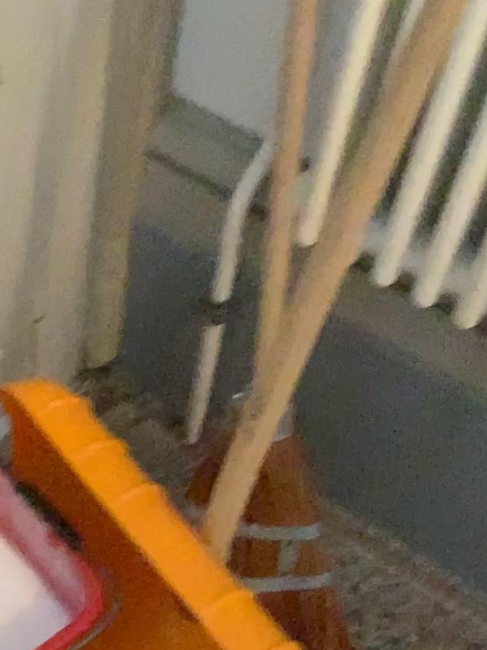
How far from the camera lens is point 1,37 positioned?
115 centimetres

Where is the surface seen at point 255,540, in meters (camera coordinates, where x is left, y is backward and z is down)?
(-0.01, -1.37, 0.24)

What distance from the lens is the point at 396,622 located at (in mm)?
1511

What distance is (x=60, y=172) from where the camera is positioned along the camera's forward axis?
1391 mm

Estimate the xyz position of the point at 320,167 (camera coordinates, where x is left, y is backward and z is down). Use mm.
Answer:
(-67, -1114, -138)

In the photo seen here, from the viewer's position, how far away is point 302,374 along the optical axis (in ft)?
5.00

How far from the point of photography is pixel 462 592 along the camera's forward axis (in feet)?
5.11

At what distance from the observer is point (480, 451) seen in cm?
145

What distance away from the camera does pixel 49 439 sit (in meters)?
1.29

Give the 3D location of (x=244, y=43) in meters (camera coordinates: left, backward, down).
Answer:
(0.00, -1.37, -0.30)

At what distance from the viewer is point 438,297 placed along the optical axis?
1.34 m

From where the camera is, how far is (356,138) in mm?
1100
